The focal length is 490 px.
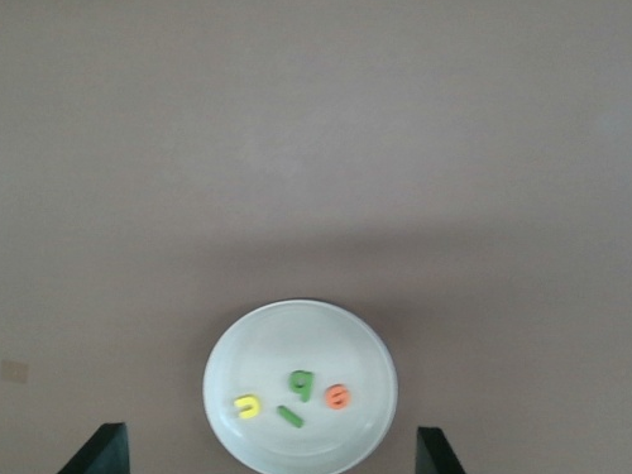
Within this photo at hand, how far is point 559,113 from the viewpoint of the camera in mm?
494

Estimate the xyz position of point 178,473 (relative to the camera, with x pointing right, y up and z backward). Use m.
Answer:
(-0.156, -0.268, -0.538)

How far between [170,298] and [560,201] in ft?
1.373

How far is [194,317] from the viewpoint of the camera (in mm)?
520

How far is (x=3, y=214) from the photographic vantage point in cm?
51.2

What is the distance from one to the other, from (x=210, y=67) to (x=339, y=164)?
0.162 m

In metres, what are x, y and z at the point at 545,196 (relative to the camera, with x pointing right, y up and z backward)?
(0.233, 0.041, -0.502)

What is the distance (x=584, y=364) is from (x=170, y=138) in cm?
49.7

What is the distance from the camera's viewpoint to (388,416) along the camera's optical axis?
0.502m

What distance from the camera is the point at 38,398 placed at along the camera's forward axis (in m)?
0.532

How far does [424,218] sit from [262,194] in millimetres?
168

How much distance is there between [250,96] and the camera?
0.497 m

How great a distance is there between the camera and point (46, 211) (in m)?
0.511

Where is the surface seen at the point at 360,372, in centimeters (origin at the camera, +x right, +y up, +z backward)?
(4.8, -14.5, -51.8)

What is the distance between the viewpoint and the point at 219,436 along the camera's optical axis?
0.503m

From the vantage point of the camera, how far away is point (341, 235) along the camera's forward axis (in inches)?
20.03

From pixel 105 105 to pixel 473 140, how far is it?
37.5cm

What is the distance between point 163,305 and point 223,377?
0.328 ft
